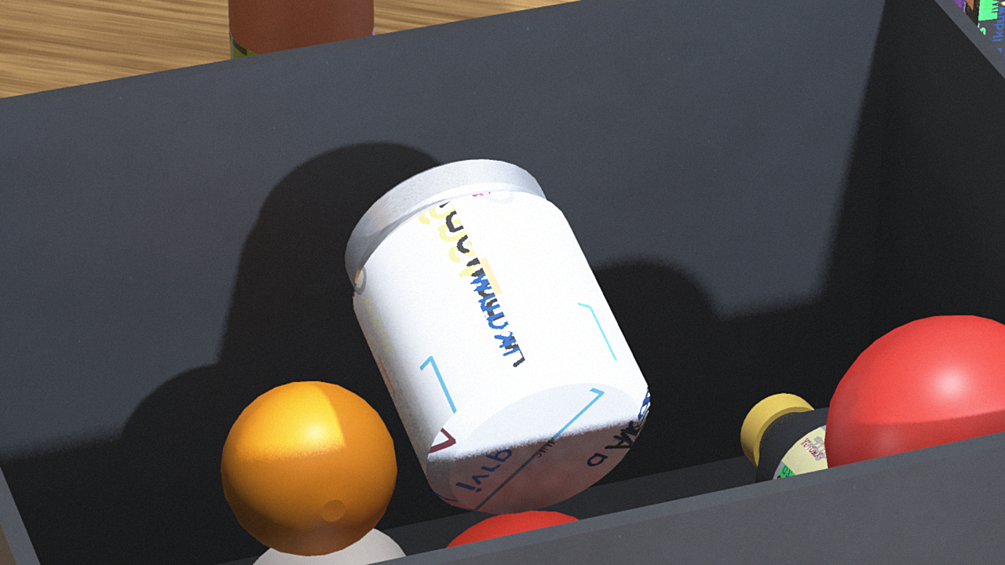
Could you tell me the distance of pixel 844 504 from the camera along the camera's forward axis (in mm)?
1185

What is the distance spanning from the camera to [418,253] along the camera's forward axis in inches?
51.92

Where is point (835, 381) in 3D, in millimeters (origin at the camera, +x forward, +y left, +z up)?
(1552, -132, -39)

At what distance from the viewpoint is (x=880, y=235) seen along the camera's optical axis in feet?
4.968

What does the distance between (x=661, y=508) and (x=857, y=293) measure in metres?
0.382

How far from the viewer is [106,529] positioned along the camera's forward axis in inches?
57.84

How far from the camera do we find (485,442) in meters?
1.295

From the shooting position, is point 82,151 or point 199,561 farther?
point 199,561

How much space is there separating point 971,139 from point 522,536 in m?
0.332

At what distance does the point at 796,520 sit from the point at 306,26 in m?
0.469

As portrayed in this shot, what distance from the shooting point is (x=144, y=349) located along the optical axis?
4.695 ft

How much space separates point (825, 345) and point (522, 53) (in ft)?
0.664

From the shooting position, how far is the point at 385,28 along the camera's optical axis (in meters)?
1.844

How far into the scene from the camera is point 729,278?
150.6 centimetres

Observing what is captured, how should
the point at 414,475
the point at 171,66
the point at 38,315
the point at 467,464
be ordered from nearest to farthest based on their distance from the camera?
the point at 467,464
the point at 38,315
the point at 414,475
the point at 171,66

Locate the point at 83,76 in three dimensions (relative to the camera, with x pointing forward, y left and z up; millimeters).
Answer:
(1806, 193, 95)

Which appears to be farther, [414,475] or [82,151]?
[414,475]
